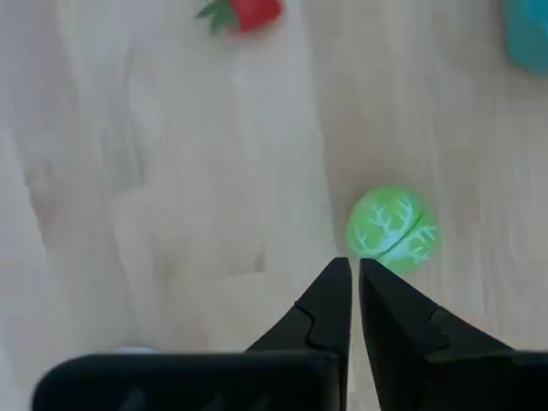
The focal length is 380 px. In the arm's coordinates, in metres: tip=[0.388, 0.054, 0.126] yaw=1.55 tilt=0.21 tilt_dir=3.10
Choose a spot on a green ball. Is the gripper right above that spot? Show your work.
Green ball: pixel (391, 228)
Going straight down, the gripper lands at: (339, 213)
Gap right in the image ≈ 0.025 m
Gap up in the image ≈ -0.002 m
Image right, in the arm's axes = (cos(yaw), sin(yaw)) = (cos(1.55), sin(1.55)) = (0.021, 1.000)
Image up, in the arm's axes = (-sin(yaw), cos(yaw)) = (-1.000, 0.021)
Move = gap right * image right + gap up * image up = 0.025 * (0.021, 1.000) + (-0.002) * (-1.000, 0.021) = (0.003, 0.025) m
Target = tip + move = (0.388, 0.054) + (0.003, 0.025) = (0.391, 0.079) m
Distance to move = sqrt(0.003^2 + 0.025^2) = 0.025 m
Lined up (within 0.02 m)? 0.025 >= 0.02, so no
